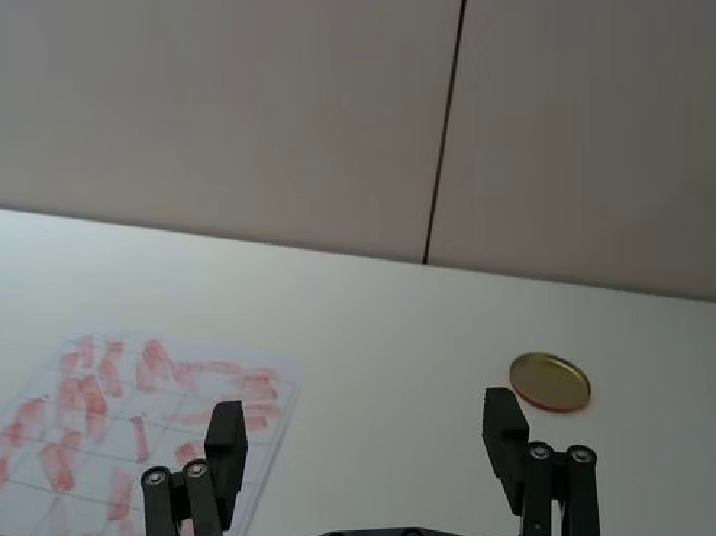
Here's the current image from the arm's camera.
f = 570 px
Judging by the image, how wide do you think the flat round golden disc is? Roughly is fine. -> approximately 6 cm
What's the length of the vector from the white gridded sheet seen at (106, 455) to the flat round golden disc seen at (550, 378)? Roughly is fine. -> approximately 34 cm
